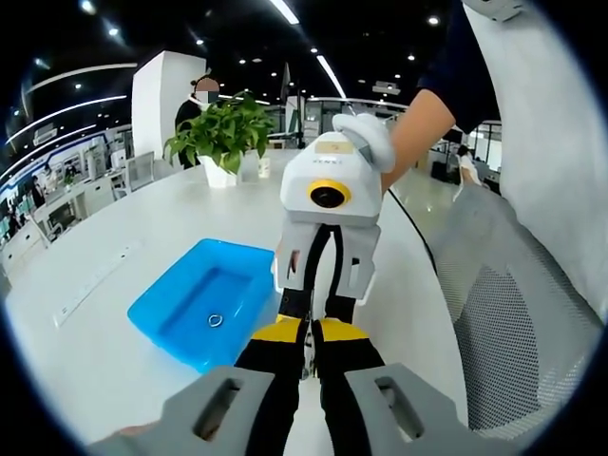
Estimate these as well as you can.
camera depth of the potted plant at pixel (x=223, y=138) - 0.54 meters.
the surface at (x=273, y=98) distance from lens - 4.46 meters.
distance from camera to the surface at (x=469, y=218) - 0.27 meters.
